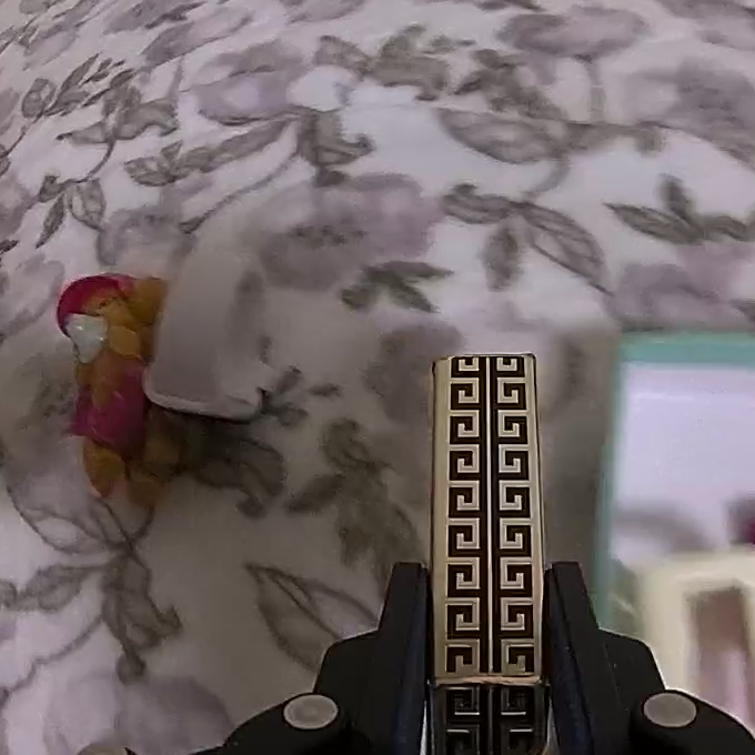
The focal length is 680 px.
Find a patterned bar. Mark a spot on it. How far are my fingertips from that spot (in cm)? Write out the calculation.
Where the fingertips would meet: pixel (482, 595), depth: about 12.9 cm
Patterned bar: pixel (490, 704), depth: about 10.6 cm
Forward = object depth - fingertip depth = 10.6 - 12.9 = -2.3 cm
Right of the fingertips: about 0.1 cm
Down from the fingertips: about 1.3 cm
Straight-line distance = sqrt(forward^2 + right^2 + down^2) = sqrt((-2.3)^2 + 0.1^2 + 1.3^2) = 2.6 cm
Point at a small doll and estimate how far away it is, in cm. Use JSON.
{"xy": [107, 319], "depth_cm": 19.6}
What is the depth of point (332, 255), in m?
0.236
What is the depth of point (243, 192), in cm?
25.6
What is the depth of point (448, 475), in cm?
12.3
